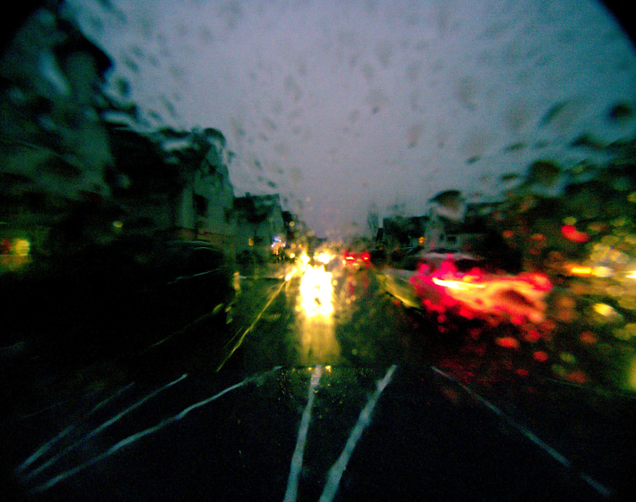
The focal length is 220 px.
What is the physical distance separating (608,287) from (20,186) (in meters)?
12.5

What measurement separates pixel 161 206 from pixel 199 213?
281 cm

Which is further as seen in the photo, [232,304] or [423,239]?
[423,239]

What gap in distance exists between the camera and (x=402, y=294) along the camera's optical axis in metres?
5.88

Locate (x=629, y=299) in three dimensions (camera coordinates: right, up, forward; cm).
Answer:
(626, -93, 450)

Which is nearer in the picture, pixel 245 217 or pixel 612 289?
pixel 612 289

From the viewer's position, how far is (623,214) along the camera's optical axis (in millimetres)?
15982

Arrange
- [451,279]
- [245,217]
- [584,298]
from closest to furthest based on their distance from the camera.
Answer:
[451,279] < [584,298] < [245,217]

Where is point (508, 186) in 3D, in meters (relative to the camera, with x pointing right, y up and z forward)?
(6.59, 2.33, 7.77)

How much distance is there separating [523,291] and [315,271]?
16.7m

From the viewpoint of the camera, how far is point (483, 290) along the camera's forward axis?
3360 mm

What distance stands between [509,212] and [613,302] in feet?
12.7

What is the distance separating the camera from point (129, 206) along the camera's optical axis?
11.9 m

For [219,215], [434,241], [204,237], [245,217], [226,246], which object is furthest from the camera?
[434,241]

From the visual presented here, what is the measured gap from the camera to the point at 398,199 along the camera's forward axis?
56.8 ft

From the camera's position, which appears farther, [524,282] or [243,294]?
[243,294]

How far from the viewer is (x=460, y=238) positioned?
3411 cm

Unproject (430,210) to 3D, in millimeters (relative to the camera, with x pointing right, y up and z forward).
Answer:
(19772, 7714, 39769)

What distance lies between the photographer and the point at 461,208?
121ft

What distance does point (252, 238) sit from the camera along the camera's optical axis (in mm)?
32726

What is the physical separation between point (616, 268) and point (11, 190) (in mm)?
12566

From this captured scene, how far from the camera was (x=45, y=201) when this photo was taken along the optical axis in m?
4.80

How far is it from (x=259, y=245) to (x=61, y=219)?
26.5m
